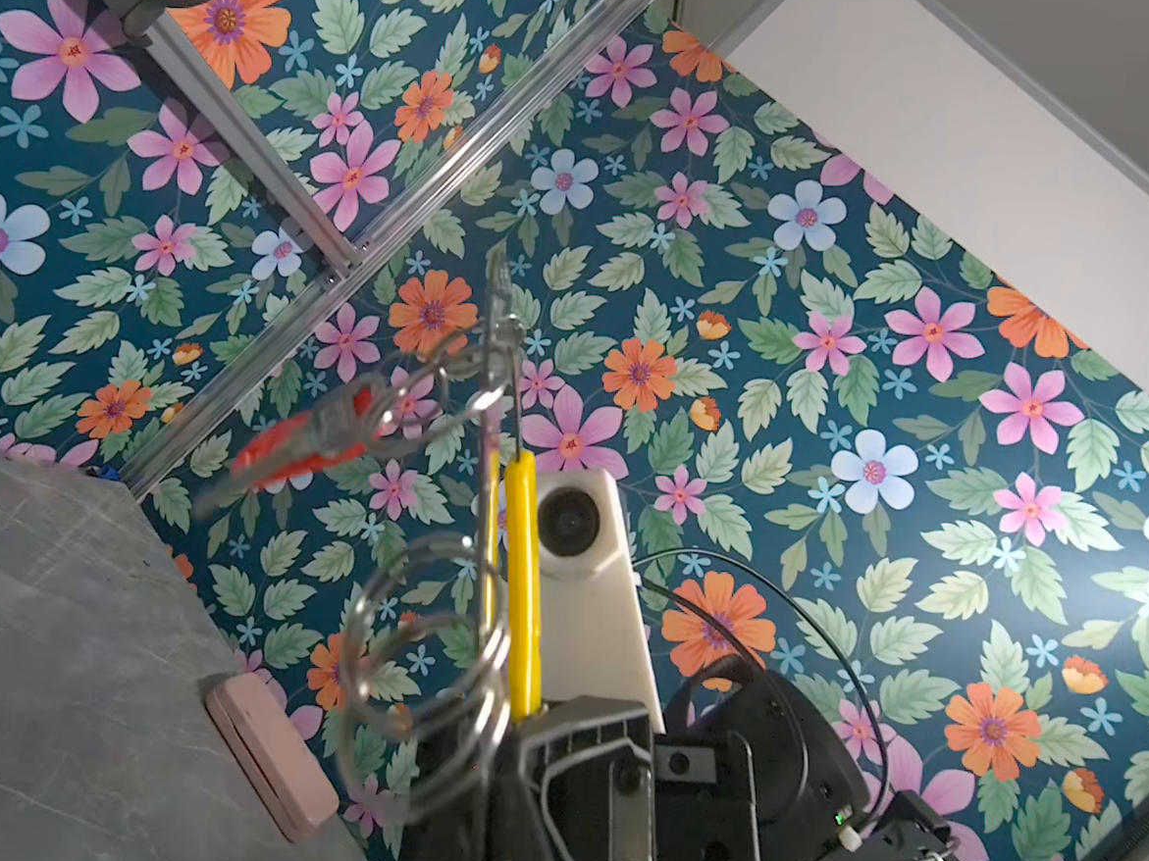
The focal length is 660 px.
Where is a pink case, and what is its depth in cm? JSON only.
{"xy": [282, 766], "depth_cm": 64.3}
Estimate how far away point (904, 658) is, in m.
0.702
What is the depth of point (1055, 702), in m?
0.670
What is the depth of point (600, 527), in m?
0.223
